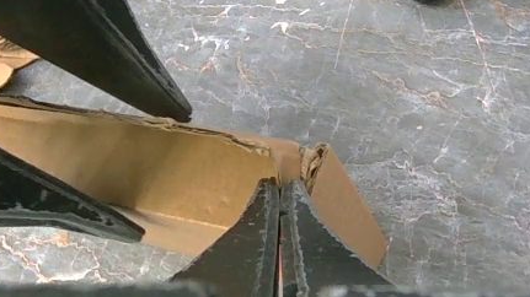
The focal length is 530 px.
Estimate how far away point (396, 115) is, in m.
0.308
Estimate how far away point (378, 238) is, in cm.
24.8
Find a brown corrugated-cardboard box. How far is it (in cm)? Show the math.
Location: (175, 171)
Edges: (139, 225), (156, 119)
Apparent size = sqrt((156 - 139)**2 + (225 - 119)**2) = 107 px
Physical size ~ 3.6 cm
Distance from the camera = focal length * physical size / apparent size = 530 * 3.6 / 107 = 17.8 cm
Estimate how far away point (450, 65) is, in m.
0.314
